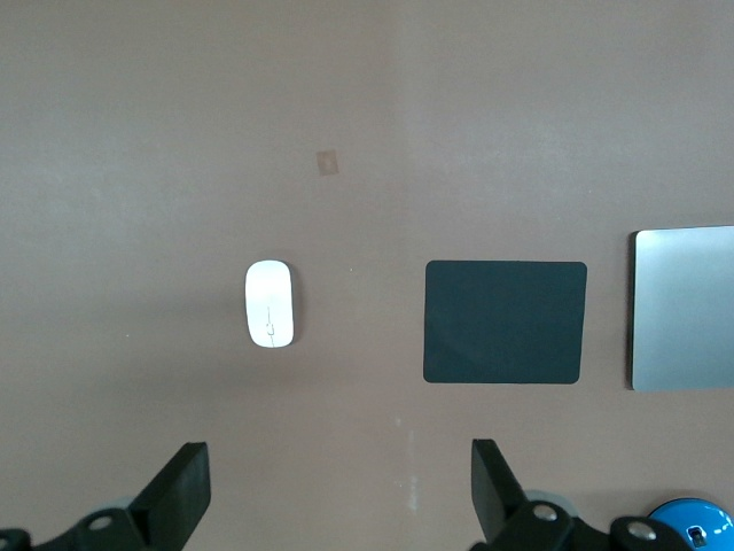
[request] What's the distance to the spot at x=578, y=146 from the camera position?
1. 1.09 meters
2. 0.55 meters
[reply] 2.
[request] Could you work out the distance between the spot at x=401, y=212 and the spot at x=117, y=122?
1. 0.65 meters
2. 0.37 meters
3. 0.21 meters
4. 1.15 meters
[reply] 2.
[request] The spot at x=401, y=212 is how far from the camera?
1. 0.38 meters
2. 0.56 meters
[reply] 2.
[request] Based on this photo, what's the distance between the spot at x=210, y=186 and the spot at x=514, y=493?
1. 0.30 meters
2. 0.53 meters
[reply] 2.
[request] distance camera the spot at x=210, y=186
1. 0.19 meters
2. 0.27 meters
3. 0.56 meters
4. 0.39 meters
[reply] 3.
